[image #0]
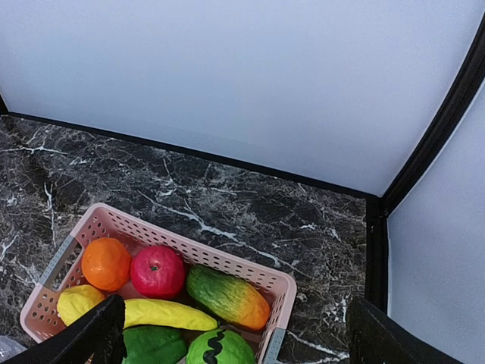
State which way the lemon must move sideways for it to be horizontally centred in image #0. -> right
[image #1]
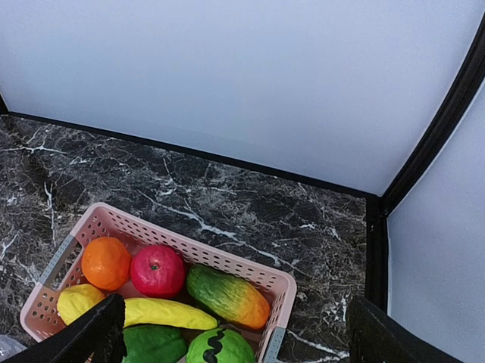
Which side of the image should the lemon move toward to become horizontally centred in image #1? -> right
